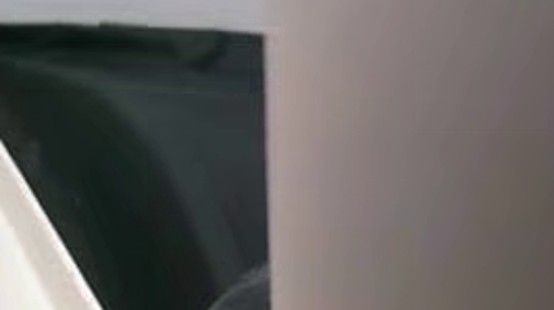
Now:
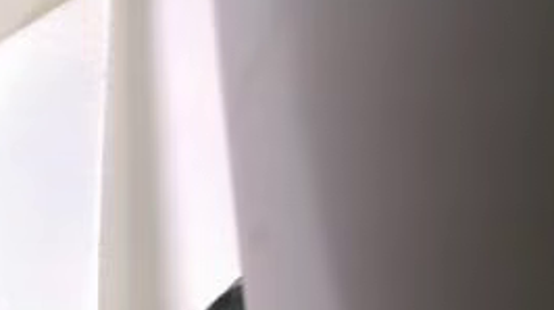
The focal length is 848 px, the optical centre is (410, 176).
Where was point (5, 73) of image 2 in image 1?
out of view
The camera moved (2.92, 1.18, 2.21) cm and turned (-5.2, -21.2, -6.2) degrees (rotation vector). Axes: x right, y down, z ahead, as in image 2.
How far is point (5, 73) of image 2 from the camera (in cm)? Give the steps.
Match in image 1: out of view, so can't triangulate
Estimated depth ≈ 30.3 cm
